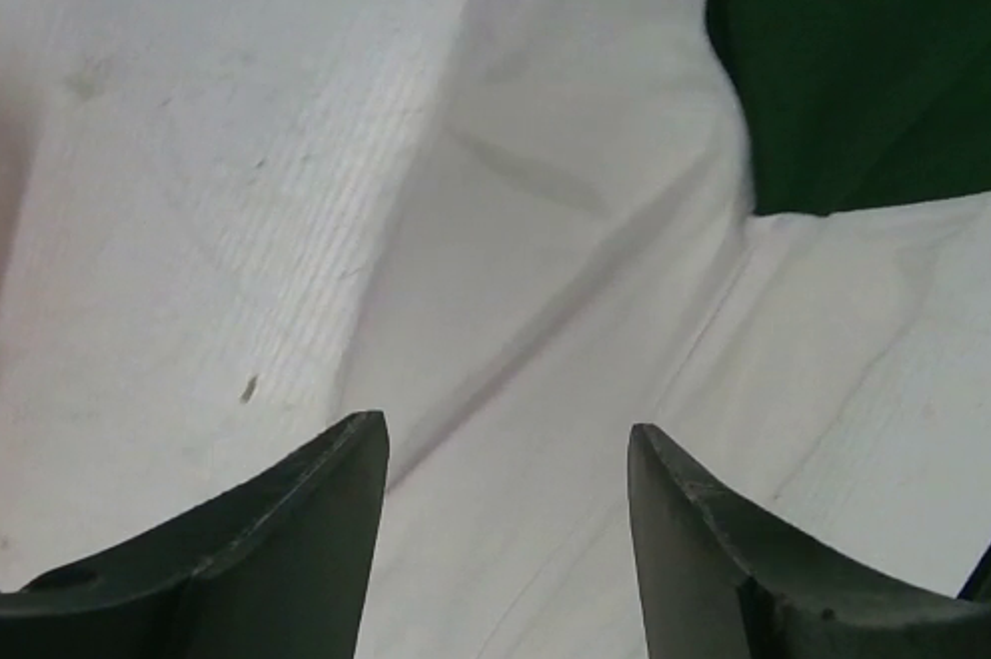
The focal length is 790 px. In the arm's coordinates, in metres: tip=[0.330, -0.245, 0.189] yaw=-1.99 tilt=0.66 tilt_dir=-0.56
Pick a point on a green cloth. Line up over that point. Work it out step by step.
Green cloth: pixel (918, 14)
Where the gripper would land: (477, 293)
Error right in the image ≈ 0.164 m
Error up in the image ≈ 0.106 m
Image right, in the arm's axes = (cos(yaw), sin(yaw)) = (cos(-1.99), sin(-1.99)) = (-0.407, -0.913)
Image up, in the arm's axes = (-sin(yaw), cos(yaw)) = (0.913, -0.407)
Move = error right × image right + error up × image up = 0.164 × (-0.407, -0.913) + 0.106 × (0.913, -0.407) = (0.030, -0.193) m
Target = tip + move = (0.330, -0.245) + (0.030, -0.193) = (0.360, -0.438) m
Length of the move = √(0.030² + (-0.193)²) = 0.195 m
Lined up to begin with (within 0.02 m)? 0.195 ≥ 0.02, so no
